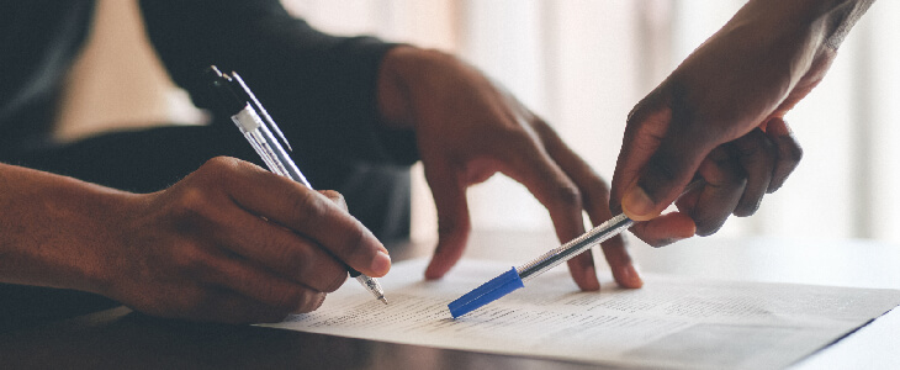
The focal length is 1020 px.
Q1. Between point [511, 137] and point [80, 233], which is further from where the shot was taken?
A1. It's point [511, 137].

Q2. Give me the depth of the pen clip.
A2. The pen clip sits about 46.9 cm away.

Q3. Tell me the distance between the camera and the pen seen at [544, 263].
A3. 46.6 cm or so.

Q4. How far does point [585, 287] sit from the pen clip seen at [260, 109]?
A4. Close to 18.3 cm.

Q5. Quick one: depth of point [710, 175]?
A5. Maybe 48.6 cm.

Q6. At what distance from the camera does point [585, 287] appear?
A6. 51.5 cm from the camera.

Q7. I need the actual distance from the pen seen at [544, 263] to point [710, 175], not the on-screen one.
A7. 9.2 cm or so.

